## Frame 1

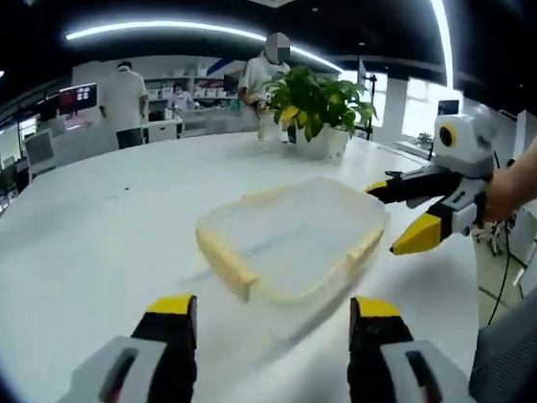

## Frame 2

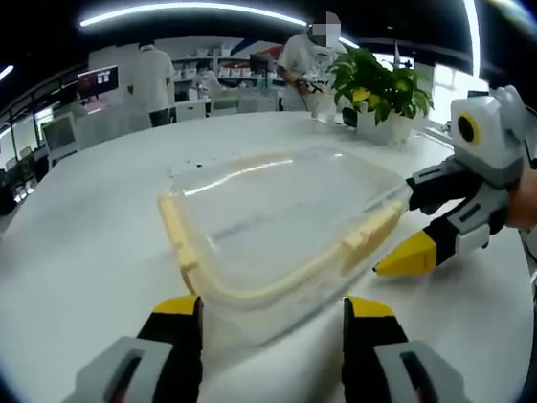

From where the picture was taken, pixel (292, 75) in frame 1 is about 579 mm away.
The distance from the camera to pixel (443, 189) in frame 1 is 179 mm.
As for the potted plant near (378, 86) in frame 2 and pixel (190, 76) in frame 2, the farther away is pixel (190, 76) in frame 2.
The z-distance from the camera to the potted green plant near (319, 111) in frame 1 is 570 mm.
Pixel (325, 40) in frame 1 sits 3627 mm from the camera.
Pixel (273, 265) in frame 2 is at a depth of 153 mm.
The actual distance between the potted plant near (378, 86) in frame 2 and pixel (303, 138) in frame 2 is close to 300 mm.
